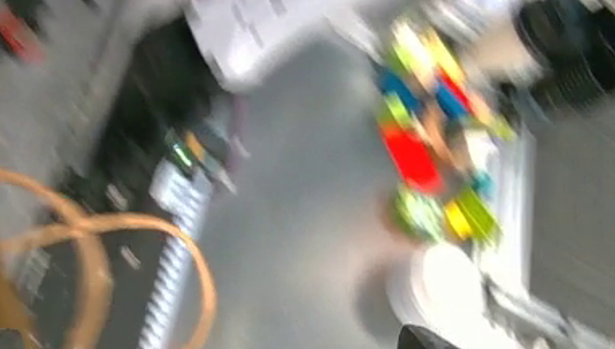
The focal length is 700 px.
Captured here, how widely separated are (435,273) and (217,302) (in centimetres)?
25.7

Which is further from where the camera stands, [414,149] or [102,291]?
[414,149]

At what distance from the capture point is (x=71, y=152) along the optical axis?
1.953 feet

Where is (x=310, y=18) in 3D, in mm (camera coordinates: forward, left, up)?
(511, 0, 108)

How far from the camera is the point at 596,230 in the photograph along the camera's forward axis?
274.2cm

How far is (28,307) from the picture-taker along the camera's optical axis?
1.721ft

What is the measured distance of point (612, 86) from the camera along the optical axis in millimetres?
952

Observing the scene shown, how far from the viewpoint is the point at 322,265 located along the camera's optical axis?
73.2 centimetres

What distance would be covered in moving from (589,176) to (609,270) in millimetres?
374

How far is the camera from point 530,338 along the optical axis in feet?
2.918

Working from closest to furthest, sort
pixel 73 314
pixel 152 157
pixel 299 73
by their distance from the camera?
pixel 73 314
pixel 152 157
pixel 299 73

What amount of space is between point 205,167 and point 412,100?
321 mm

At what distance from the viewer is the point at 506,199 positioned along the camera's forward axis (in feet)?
3.176

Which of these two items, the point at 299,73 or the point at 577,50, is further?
the point at 577,50

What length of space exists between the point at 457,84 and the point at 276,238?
373 millimetres

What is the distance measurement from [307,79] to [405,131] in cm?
14.4

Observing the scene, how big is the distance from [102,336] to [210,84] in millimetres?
223

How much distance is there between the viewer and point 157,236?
619 millimetres

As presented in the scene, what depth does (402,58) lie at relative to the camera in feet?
2.944

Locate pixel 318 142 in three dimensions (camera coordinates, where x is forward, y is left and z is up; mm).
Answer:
(792, -9, 33)

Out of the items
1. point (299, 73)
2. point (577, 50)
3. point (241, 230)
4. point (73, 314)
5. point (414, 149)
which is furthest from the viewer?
point (577, 50)

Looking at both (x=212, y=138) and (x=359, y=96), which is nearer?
(x=212, y=138)

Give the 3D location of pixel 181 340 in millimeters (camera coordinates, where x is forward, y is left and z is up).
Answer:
(599, 112, -146)
